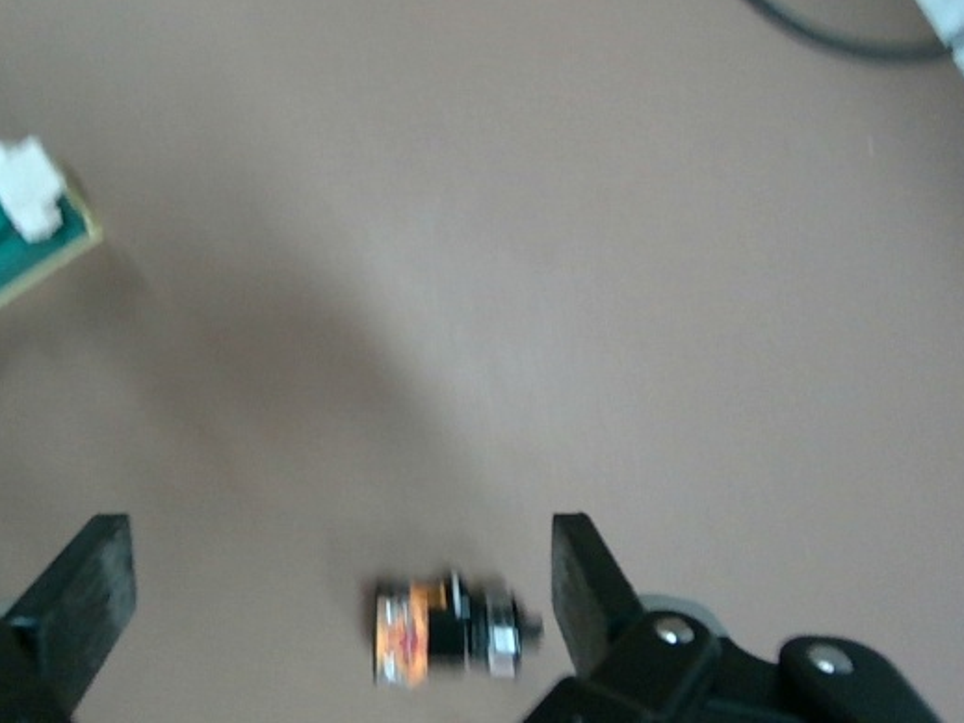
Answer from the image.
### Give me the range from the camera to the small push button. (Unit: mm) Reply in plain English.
The camera is separated from the small push button by 317 mm.

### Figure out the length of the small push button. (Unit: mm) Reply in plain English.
The real-world length of the small push button comes to approximately 76 mm.

